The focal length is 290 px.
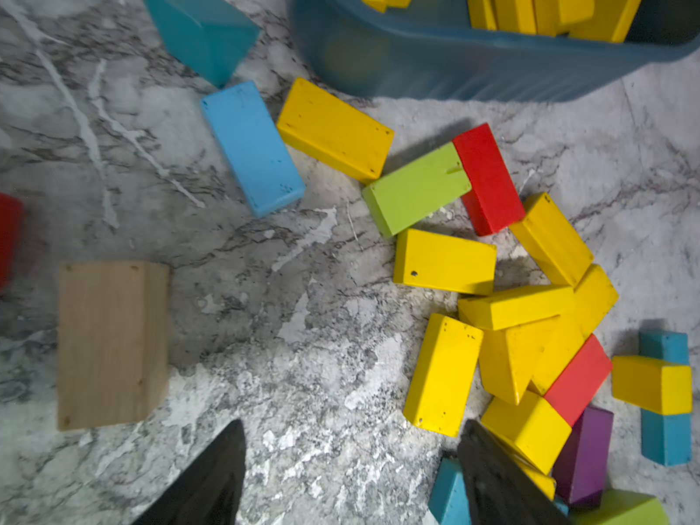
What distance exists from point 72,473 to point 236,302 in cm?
9.7

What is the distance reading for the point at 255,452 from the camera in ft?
0.487

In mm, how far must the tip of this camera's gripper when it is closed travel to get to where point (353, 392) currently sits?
71

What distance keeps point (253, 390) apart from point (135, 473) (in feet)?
0.200

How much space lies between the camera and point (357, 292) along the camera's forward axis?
167 millimetres

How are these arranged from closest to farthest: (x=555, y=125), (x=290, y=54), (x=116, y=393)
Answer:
1. (x=116, y=393)
2. (x=290, y=54)
3. (x=555, y=125)

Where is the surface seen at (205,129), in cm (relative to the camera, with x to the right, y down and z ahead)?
(-7.3, -6.3, 14.9)

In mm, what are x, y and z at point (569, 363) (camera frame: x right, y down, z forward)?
(140, 61, 188)

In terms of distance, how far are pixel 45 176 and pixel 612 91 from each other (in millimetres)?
359

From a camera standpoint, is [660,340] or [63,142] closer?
[63,142]

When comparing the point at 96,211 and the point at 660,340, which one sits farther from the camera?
the point at 660,340

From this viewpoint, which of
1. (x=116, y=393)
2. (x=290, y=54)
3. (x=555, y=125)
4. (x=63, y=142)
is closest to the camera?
(x=116, y=393)

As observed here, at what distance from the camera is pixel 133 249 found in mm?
138

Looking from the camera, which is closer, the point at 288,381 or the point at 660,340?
the point at 288,381

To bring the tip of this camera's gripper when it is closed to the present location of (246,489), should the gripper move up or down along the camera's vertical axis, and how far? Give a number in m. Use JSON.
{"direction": "down", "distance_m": 0.056}

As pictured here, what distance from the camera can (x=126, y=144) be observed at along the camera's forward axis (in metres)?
0.140

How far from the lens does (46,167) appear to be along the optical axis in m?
0.131

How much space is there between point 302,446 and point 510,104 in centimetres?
23.9

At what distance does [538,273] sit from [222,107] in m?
0.213

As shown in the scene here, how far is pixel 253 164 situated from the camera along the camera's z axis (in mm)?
141

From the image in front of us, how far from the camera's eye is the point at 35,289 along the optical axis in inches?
5.03

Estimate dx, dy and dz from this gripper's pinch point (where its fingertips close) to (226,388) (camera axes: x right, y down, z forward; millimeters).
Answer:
(-62, 8, 52)

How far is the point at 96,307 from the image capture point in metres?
0.110

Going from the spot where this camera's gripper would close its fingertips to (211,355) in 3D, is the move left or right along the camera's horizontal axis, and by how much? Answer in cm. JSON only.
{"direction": "left", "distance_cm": 6.9}

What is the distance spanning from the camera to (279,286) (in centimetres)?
15.6

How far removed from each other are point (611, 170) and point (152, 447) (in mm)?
337

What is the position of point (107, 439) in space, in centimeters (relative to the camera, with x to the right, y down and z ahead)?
(-11.1, 7.6, 13.2)
